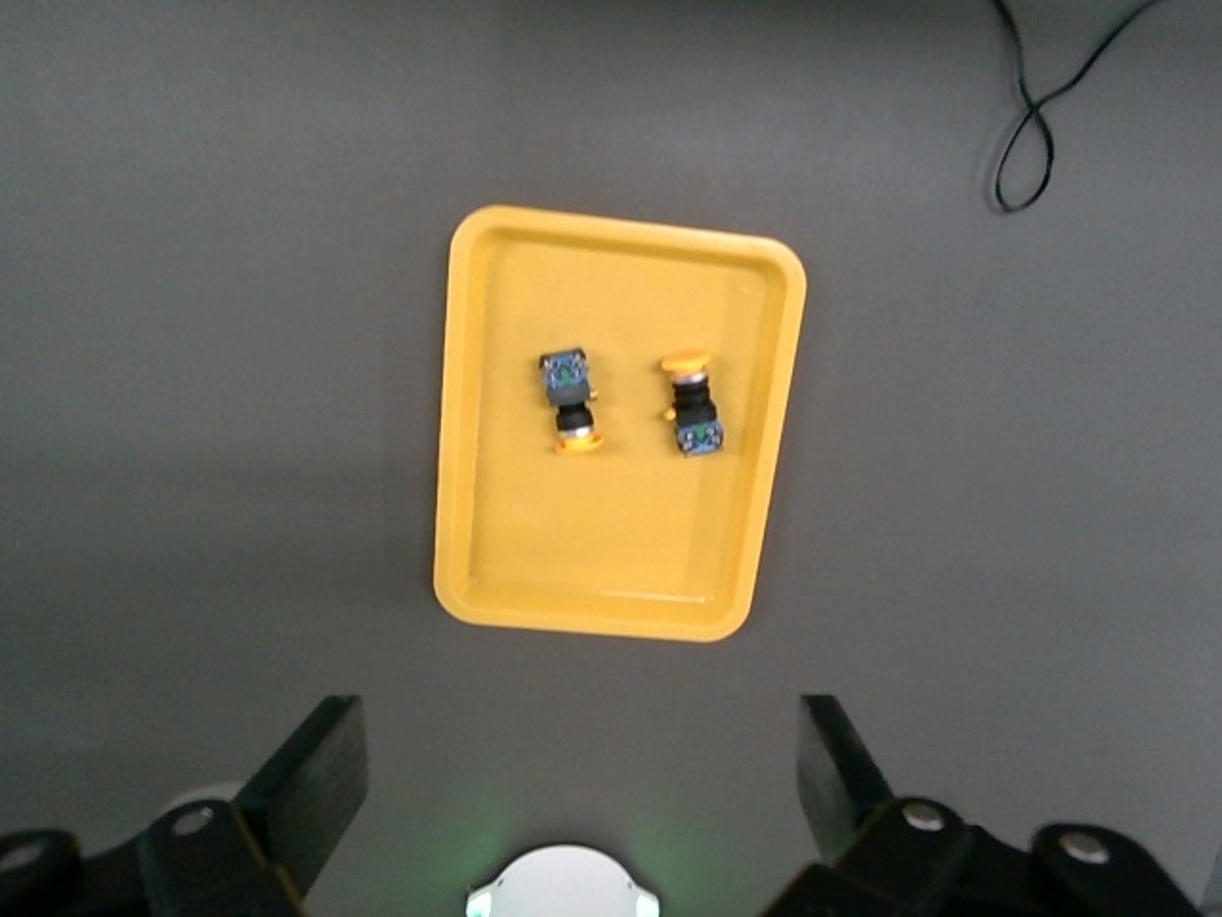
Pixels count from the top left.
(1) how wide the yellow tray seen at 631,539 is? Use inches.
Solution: 10.5 inches
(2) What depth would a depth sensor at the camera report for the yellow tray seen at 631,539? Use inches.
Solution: 25.0 inches
